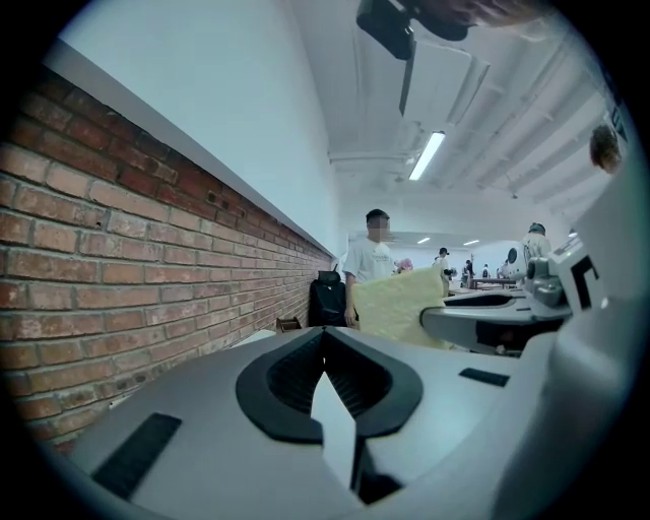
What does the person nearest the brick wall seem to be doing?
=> They seem to be holding up a pale yellow cloth.
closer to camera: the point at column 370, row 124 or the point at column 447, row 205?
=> The point at column 370, row 124, I think.
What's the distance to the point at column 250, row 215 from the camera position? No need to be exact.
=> Maybe 0.7 m.
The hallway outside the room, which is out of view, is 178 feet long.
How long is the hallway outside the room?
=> 178 feet
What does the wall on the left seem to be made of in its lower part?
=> Red brick
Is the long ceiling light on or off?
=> On
